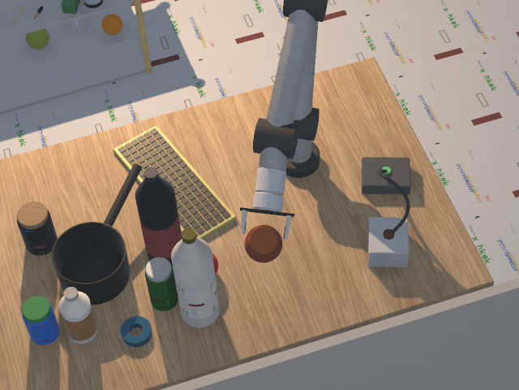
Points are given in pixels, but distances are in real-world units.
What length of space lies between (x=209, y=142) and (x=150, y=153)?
0.154 m

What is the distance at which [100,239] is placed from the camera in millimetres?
2753

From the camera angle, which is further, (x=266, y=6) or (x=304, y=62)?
(x=266, y=6)

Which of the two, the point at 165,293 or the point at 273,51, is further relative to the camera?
the point at 273,51

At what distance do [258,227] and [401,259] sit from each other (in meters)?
0.366

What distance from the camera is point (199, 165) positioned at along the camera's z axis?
114.57 inches

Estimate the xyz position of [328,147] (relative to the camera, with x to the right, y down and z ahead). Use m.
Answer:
(0.172, -0.119, 2.928)

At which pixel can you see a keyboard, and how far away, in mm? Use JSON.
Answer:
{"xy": [184, 179], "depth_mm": 2865}

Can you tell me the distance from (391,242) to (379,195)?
0.189 metres

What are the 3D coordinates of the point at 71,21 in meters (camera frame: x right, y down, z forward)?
(-0.630, -0.581, 3.915)

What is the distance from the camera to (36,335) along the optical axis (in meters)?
2.581

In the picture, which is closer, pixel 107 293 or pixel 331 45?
pixel 107 293

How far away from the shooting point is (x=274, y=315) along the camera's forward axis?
2.647 metres

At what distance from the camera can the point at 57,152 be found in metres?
2.952

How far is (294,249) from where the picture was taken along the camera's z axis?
9.028 feet

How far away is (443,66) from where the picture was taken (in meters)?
4.025

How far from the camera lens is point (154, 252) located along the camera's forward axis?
2.686 meters

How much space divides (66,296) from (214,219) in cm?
44.8
